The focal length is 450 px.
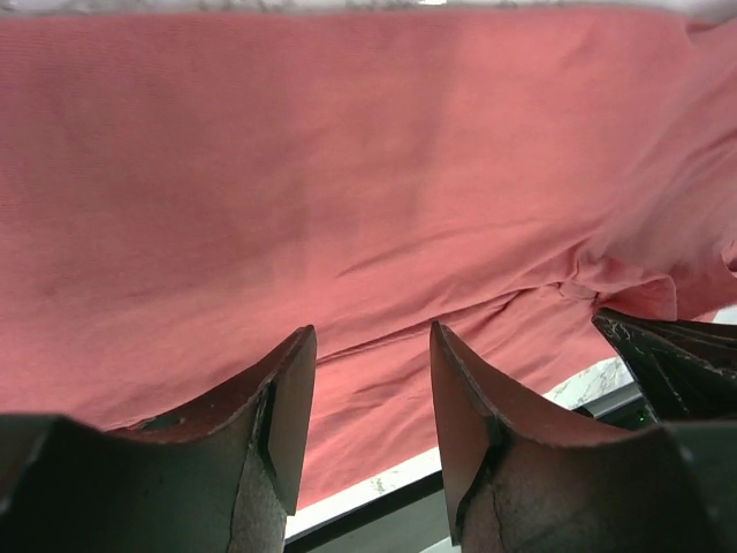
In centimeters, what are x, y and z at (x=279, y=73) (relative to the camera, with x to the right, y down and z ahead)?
(-2.7, -5.7, 12.5)

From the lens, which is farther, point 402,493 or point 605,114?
point 402,493

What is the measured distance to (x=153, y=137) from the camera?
0.393 feet

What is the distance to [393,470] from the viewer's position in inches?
12.50

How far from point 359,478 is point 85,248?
0.695 feet

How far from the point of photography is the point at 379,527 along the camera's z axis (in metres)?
0.362

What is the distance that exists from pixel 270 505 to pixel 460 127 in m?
0.138

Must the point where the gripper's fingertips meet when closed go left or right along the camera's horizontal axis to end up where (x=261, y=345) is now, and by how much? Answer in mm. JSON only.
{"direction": "left", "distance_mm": 44}

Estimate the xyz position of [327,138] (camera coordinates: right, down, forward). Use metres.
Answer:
(-0.015, -0.045, 0.144)

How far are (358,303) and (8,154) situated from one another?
12.6 centimetres

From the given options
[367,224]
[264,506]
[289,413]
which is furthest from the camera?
[367,224]

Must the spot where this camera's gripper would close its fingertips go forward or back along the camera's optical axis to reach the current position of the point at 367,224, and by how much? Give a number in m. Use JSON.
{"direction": "forward", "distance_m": 0.024}

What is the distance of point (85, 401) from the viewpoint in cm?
15.8

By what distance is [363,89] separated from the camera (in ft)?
0.459

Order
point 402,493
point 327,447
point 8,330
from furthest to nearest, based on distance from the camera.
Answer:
1. point 402,493
2. point 327,447
3. point 8,330

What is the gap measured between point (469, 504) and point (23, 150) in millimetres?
129

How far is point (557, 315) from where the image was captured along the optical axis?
0.283 m

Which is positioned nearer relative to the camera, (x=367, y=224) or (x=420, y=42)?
(x=420, y=42)

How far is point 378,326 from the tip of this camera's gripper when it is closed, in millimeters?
59

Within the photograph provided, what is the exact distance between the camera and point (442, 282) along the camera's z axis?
21.2 cm

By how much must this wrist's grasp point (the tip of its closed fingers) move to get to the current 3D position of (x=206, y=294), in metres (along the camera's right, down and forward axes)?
(-0.057, -0.013, 0.008)

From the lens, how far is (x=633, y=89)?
0.200m

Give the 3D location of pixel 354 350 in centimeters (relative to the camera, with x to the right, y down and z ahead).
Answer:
(-1.0, 3.4, 21.0)

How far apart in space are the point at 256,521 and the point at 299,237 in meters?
0.102

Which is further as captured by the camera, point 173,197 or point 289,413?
point 173,197

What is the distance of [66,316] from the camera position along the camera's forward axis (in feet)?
0.449

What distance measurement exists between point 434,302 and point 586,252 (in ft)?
0.338
